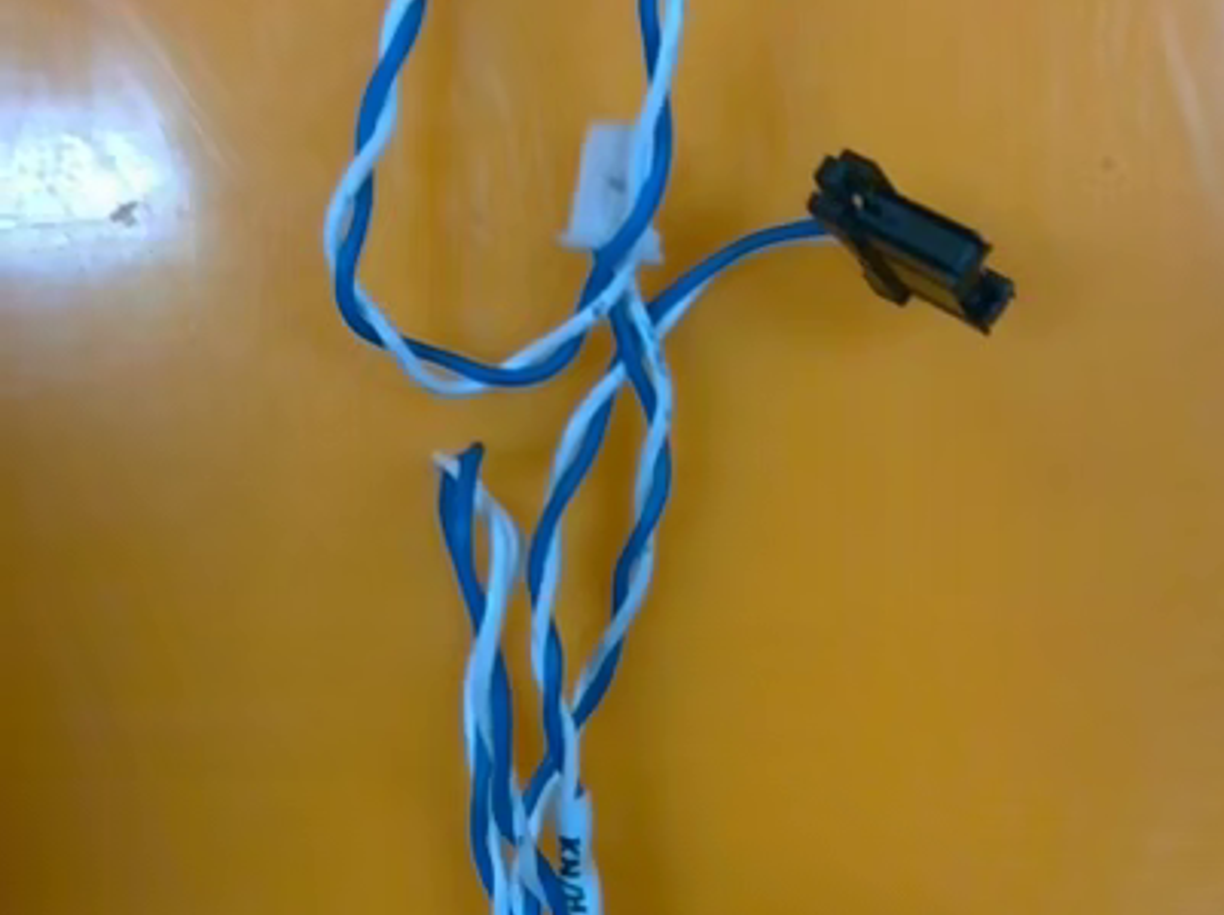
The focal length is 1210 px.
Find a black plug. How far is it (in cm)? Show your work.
Position in the image: (914, 242)
Opposite edges: (812, 187), (1000, 312)
Size in the image = √((1000 − 812)² + (312 − 187)²) = 226 px
True size ≈ 1.4 cm
Depth = focal length × true size / size in the image = 1210 × 1.4 / 226 = 7.5 cm
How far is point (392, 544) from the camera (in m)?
0.088
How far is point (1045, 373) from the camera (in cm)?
8.5
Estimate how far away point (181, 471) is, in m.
0.087
